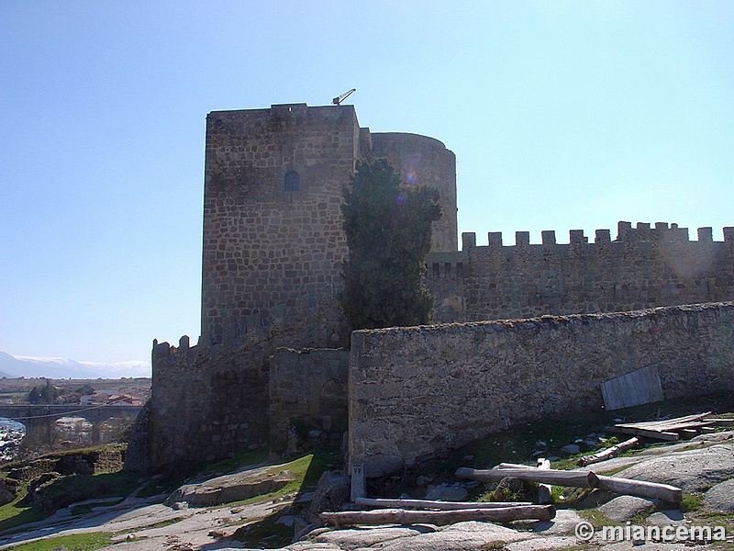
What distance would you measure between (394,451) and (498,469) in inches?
67.9

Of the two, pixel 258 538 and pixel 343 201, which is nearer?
pixel 258 538

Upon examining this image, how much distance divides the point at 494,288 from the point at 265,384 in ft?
22.8

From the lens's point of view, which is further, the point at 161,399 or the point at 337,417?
the point at 161,399

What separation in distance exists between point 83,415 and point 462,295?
4382cm

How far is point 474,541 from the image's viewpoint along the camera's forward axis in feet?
19.1

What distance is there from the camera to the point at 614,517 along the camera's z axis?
5875mm

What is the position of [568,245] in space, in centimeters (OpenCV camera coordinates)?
(566, -84, 2055)

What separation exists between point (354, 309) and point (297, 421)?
3.80m

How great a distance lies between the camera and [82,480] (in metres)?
17.1

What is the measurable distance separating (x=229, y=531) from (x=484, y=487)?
327cm

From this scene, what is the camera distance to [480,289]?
67.3 feet

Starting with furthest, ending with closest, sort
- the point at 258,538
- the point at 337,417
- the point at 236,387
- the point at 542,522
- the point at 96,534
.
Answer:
the point at 236,387
the point at 337,417
the point at 96,534
the point at 258,538
the point at 542,522

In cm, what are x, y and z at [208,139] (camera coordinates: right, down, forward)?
(-470, -405, 2173)

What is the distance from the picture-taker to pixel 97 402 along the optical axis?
71.6 metres

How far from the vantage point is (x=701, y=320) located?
1049 centimetres

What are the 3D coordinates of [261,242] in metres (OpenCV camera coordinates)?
(-3.06, -0.94, 21.12)

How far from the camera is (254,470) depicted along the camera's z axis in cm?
1291

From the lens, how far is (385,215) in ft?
57.6

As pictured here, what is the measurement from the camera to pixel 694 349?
34.0 ft

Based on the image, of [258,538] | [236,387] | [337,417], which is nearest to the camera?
[258,538]

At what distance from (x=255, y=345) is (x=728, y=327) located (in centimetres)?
1122

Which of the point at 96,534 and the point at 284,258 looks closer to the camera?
the point at 96,534
